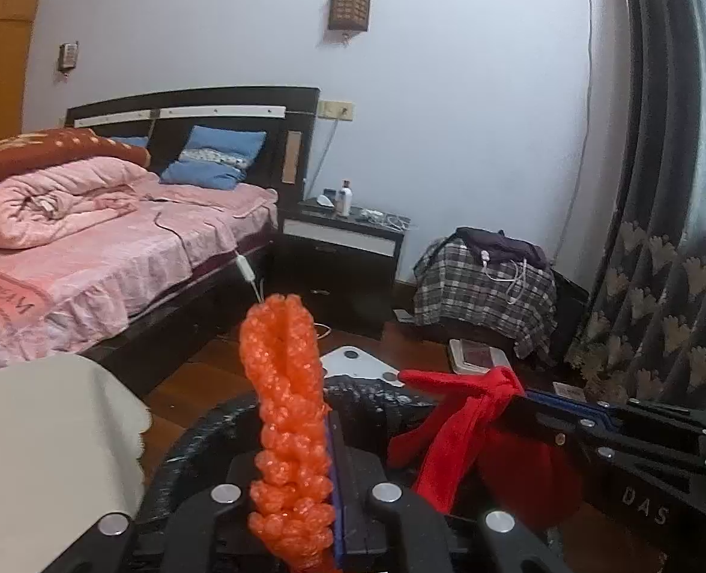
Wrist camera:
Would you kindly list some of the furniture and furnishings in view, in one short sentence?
In view are a bed with a pink cover, blue pillows, a dark nightstand, patterned curtains and a checked cloth.
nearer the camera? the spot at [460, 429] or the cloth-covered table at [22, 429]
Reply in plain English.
Of the spot at [460, 429] and the cloth-covered table at [22, 429], nearest the camera position is the spot at [460, 429].
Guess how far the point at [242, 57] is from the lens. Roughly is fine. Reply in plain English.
The point at [242, 57] lies at roughly 1.6 m from the camera.
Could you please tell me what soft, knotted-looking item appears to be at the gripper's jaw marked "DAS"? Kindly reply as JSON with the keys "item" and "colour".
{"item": "soft, knotted-looking item", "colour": "red"}
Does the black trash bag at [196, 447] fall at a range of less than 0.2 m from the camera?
No.
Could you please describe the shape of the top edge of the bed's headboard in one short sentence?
The top edge of the headboard is gently curved.
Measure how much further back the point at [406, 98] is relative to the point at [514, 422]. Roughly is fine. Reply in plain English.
The additional distance from the camera to the point at [406, 98], beyond the point at [514, 422], is 1.4 m.
